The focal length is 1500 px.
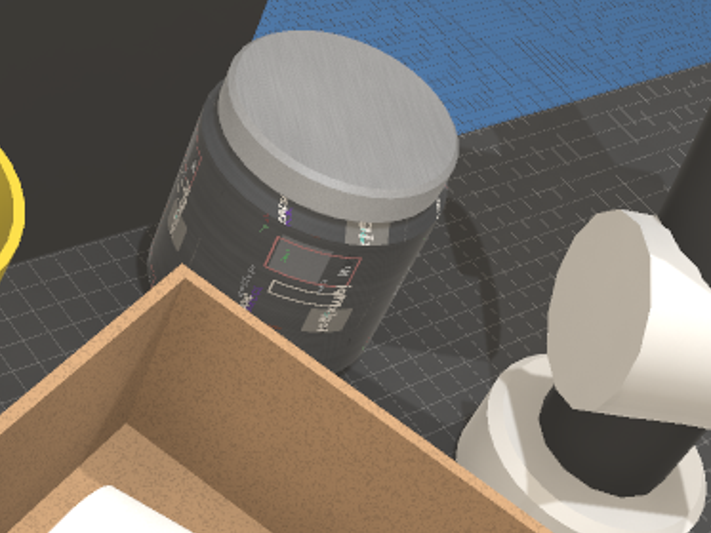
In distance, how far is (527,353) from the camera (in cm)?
59.6

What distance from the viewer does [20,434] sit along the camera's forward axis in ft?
1.311

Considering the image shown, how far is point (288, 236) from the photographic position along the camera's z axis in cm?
48.3

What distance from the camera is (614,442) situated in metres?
0.492

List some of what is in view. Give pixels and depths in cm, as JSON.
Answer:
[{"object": "jar", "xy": [309, 187], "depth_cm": 47.3}]
